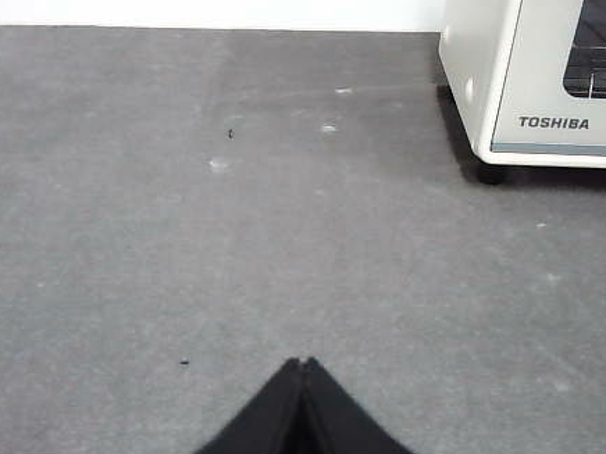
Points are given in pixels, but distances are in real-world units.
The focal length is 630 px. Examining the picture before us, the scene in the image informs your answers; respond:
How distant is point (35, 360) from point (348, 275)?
157mm

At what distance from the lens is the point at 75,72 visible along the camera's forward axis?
1.898 ft

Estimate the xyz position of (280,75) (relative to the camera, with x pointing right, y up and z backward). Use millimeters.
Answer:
(-21, 140, -588)

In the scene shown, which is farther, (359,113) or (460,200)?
(359,113)

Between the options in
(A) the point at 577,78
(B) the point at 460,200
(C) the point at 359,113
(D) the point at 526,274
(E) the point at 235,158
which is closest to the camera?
(D) the point at 526,274

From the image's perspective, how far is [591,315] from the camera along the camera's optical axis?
31.2 cm

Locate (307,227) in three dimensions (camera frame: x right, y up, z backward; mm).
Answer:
(3, 0, -375)

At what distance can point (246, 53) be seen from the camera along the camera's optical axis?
2.084 feet

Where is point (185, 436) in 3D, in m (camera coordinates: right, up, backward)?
(-0.046, -0.083, -0.245)

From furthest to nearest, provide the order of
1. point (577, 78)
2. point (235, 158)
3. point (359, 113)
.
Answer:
point (359, 113), point (235, 158), point (577, 78)

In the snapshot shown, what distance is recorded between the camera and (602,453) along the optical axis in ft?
0.80

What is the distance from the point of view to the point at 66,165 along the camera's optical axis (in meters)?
0.43

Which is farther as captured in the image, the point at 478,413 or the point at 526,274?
the point at 526,274

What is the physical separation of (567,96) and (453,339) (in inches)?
6.69

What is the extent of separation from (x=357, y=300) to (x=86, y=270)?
144 mm

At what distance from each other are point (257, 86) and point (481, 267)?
0.30 m

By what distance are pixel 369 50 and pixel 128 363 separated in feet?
1.53

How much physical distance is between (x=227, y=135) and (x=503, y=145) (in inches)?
7.93

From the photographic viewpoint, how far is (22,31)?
2.233 ft

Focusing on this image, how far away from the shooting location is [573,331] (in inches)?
11.92

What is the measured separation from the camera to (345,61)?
0.62 m

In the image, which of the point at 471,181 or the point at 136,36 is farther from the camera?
the point at 136,36

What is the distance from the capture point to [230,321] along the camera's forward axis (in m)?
0.30
